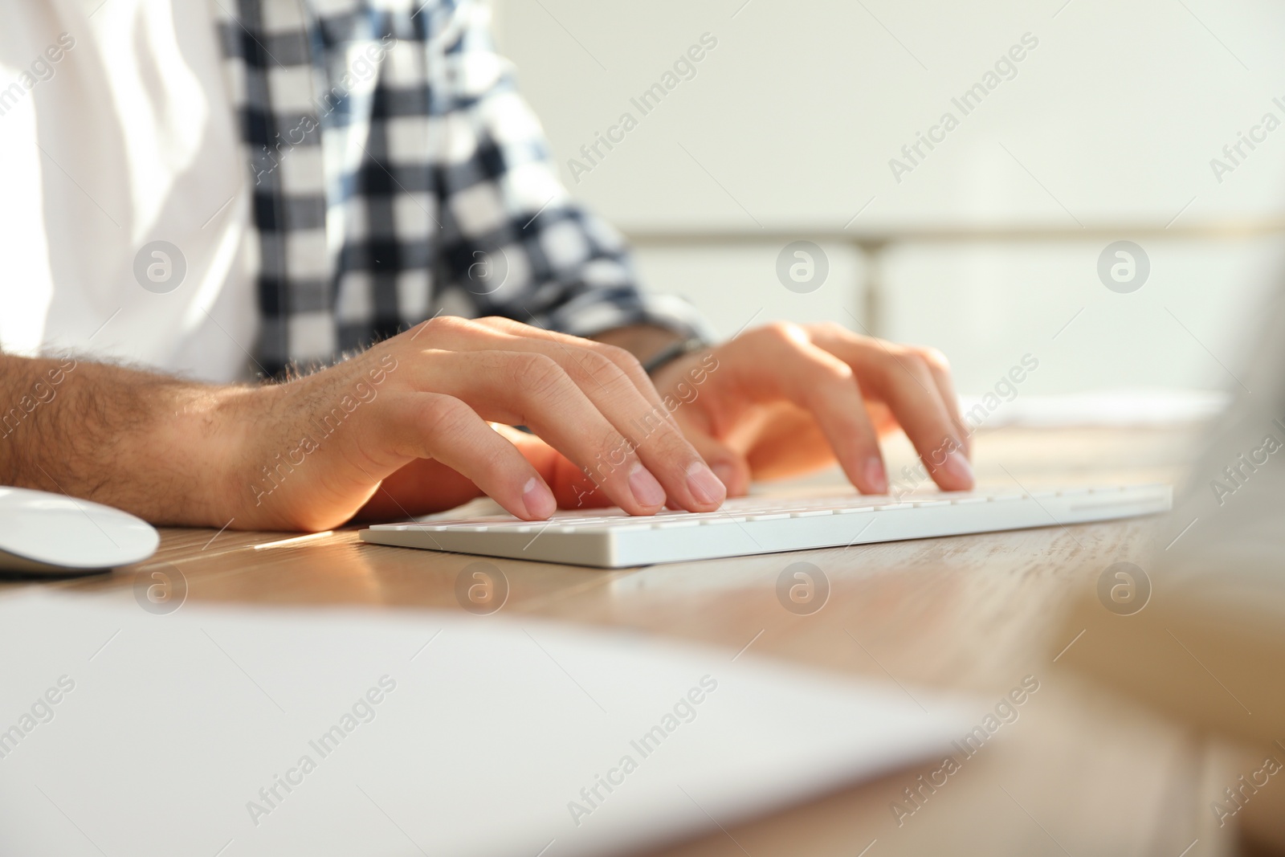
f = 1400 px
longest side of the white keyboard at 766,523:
26.5 cm
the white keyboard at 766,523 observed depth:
44.1 cm
